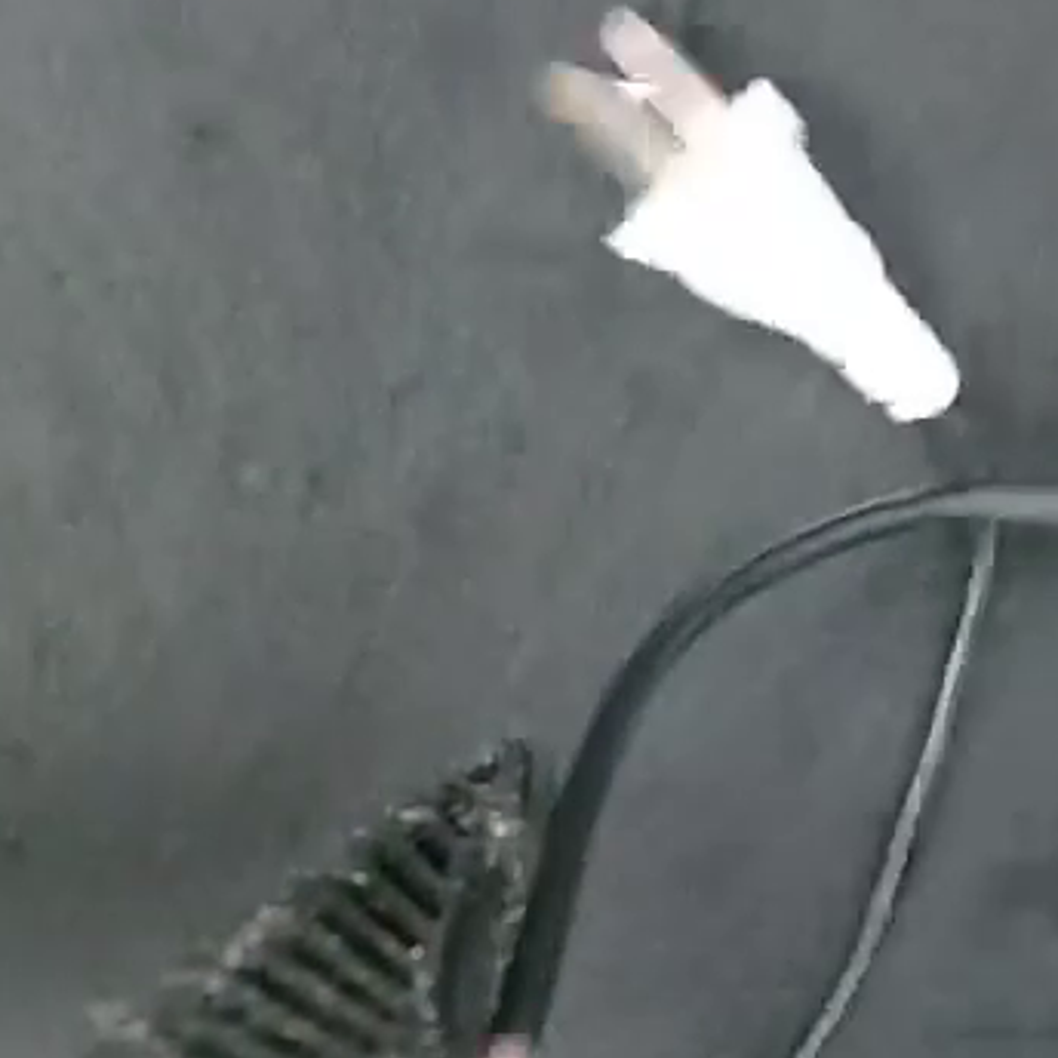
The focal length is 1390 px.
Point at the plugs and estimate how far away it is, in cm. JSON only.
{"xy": [773, 229], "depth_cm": 14.7}
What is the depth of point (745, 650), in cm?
19.0
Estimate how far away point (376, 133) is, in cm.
16.2
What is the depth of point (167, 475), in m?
0.18
